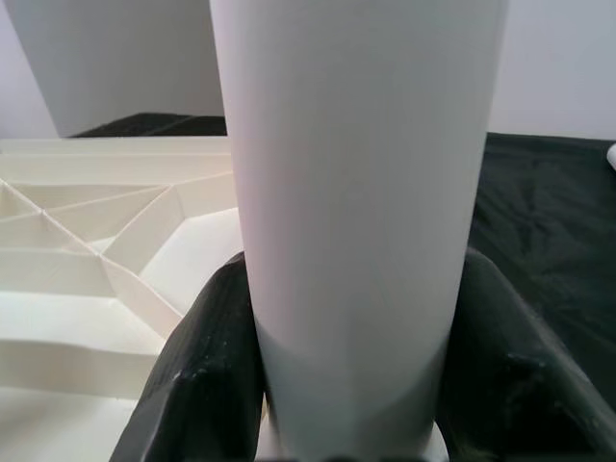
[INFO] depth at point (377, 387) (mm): 60
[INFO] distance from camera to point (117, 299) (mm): 239
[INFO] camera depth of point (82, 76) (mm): 783
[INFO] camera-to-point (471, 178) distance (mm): 55
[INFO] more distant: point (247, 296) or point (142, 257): point (142, 257)
